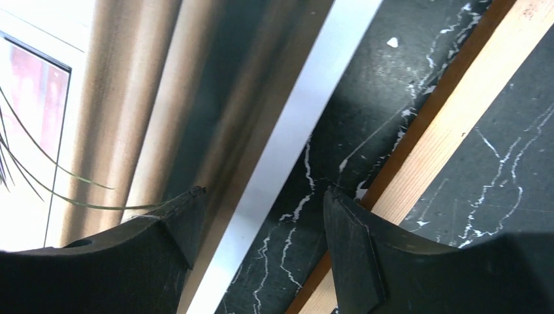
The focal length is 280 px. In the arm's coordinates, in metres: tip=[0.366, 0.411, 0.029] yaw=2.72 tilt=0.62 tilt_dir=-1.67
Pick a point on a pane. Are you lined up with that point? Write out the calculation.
Pane: at (33, 80)
Spot straight below the gripper: (264, 190)
Offset right in the image ≈ -0.132 m
Offset up in the image ≈ 0.058 m
Image right, in the arm's axes = (cos(yaw), sin(yaw)) = (cos(2.72), sin(2.72)) = (-0.912, 0.409)
Image up, in the arm's axes = (-sin(yaw), cos(yaw)) = (-0.409, -0.912)
Move = offset right × image right + offset up × image up = -0.132 × (-0.912, 0.409) + 0.058 × (-0.409, -0.912) = (0.097, -0.107) m
Target = tip + move = (0.366, 0.411) + (0.097, -0.107) = (0.463, 0.304) m
Distance to move = √(0.097² + (-0.107)²) = 0.144 m
Lined up (within 0.02 m)? 0.144 ≥ 0.02, so no
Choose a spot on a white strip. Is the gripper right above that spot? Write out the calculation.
White strip: at (351, 14)
Spot straight below the gripper: (264, 190)
Offset right in the image ≈ 0.040 m
Offset up in the image ≈ 0.084 m
Image right, in the arm's axes = (cos(yaw), sin(yaw)) = (cos(2.72), sin(2.72)) = (-0.912, 0.409)
Image up, in the arm's axes = (-sin(yaw), cos(yaw)) = (-0.409, -0.912)
Move = offset right × image right + offset up × image up = 0.040 × (-0.912, 0.409) + 0.084 × (-0.409, -0.912) = (-0.071, -0.060) m
Target = tip + move = (0.366, 0.411) + (-0.071, -0.060) = (0.295, 0.351) m
Distance to move = √((-0.071)² + (-0.060)²) = 0.093 m
Lined up (within 0.02 m)? 0.093 ≥ 0.02, so no
